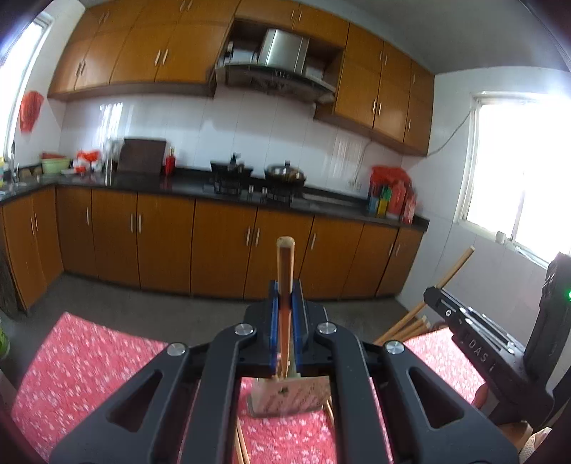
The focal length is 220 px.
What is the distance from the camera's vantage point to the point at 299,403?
269mm

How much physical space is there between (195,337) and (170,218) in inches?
28.55

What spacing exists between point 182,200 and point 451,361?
1.456 meters

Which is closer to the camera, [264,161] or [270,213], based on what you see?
[270,213]

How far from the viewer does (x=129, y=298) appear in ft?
3.925

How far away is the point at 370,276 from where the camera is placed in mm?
1763

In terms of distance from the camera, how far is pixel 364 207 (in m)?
2.120

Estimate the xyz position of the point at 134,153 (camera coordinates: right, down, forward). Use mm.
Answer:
(-1232, -654, 1410)

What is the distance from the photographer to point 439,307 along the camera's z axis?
0.514 feet

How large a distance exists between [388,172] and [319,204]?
89.1 centimetres

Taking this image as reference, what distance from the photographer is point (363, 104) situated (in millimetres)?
1465

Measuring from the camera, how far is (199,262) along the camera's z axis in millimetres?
1348

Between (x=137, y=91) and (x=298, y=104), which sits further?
(x=298, y=104)

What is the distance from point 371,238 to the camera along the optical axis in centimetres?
162.5

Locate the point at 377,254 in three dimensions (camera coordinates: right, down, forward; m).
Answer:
(0.767, 0.174, 1.698)

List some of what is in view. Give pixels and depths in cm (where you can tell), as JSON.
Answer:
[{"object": "red floral tablecloth", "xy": [82, 361]}, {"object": "pale perforated utensil holder", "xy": [289, 396], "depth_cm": 24.8}, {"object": "wooden chopstick", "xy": [284, 260], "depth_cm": 9.7}, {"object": "counter", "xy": [213, 186]}]

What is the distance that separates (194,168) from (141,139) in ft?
1.799

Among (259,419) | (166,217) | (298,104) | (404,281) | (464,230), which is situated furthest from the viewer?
(404,281)
